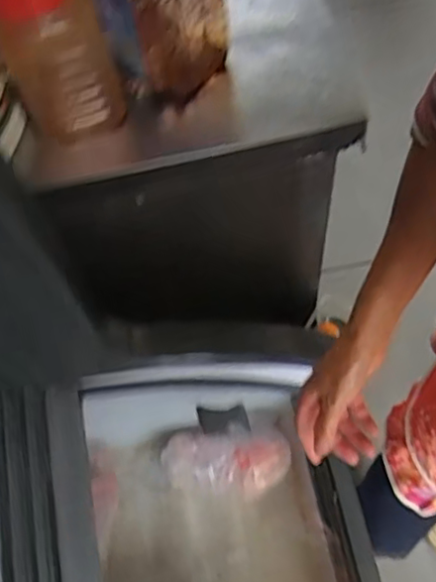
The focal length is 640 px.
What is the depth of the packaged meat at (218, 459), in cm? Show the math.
Edge pixels: (160, 461), (291, 463)
Physical size ~ 18.1 cm
Size in the image = sqrt((291 - 160)**2 + (463 - 461)**2) = 131 px
Depth = focal length * physical size / size in the image = 640 * 18.1 / 131 = 88.4 cm
